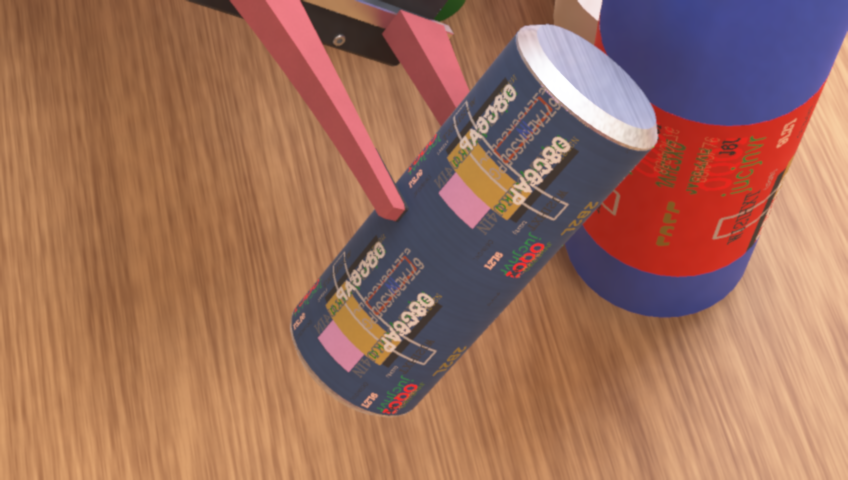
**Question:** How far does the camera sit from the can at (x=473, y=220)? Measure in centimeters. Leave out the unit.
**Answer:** 40.8

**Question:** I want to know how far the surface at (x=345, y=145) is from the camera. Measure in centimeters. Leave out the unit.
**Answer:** 43.3

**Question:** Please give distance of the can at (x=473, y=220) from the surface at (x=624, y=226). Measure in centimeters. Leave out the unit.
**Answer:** 17.6

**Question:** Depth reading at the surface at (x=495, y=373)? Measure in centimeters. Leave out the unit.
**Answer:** 61.2

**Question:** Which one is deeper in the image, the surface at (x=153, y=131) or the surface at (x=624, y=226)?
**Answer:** surface at (x=153, y=131)

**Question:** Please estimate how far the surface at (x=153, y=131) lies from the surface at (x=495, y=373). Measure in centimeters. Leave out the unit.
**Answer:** 21.0

